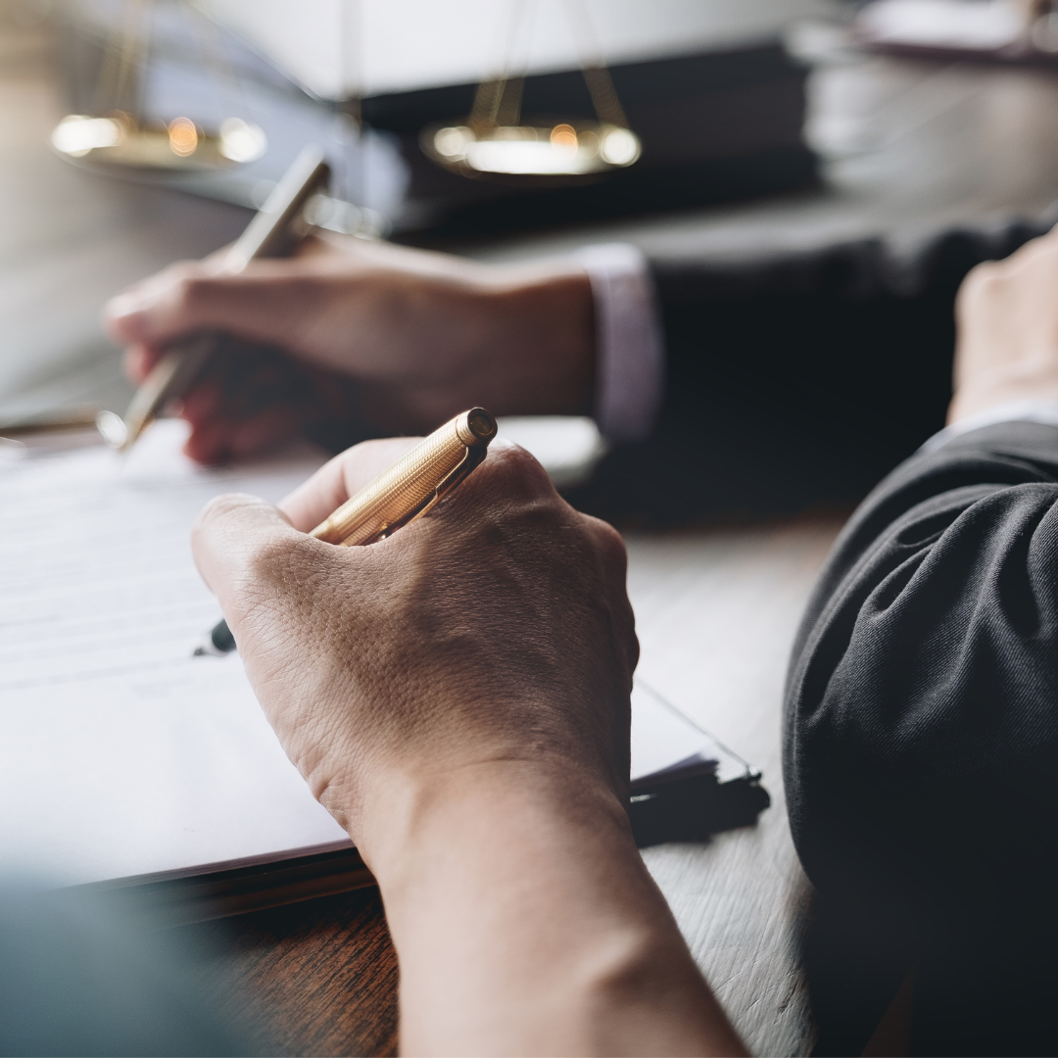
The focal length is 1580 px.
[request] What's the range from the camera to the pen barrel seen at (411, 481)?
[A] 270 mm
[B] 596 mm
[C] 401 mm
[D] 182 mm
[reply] C
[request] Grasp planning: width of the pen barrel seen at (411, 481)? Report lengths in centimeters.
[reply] 1.3 cm.
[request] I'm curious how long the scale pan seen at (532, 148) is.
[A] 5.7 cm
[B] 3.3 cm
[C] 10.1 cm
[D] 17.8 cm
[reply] C
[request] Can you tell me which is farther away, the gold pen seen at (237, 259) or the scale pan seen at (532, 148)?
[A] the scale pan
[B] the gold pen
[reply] A
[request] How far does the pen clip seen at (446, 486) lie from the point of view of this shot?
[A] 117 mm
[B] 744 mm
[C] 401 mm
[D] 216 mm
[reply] C
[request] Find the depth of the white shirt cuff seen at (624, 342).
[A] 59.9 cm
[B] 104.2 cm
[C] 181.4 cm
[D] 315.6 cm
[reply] A
